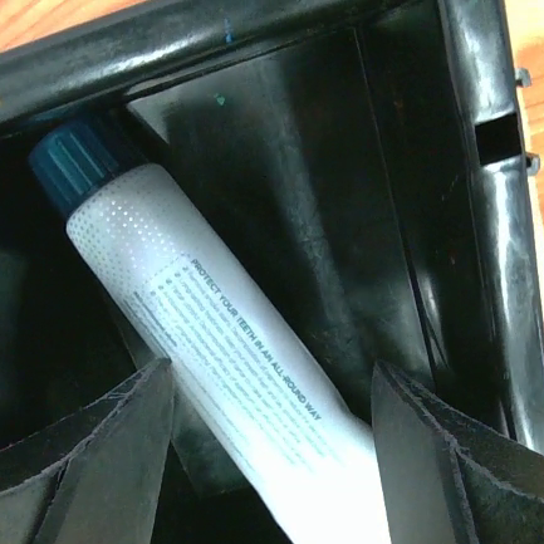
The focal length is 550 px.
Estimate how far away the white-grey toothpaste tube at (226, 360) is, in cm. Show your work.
Physical span: about 3.4 cm
Endpoints: (183, 393), (283, 319)
Span in the image = sqrt((283 - 183)^2 + (393 - 319)^2) = 124 px
Depth = focal length * physical span / span in the image = 550 * 3.4 / 124 = 15.1 cm
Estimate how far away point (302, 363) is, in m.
0.14
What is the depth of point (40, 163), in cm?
13.5
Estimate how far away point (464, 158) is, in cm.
8.9
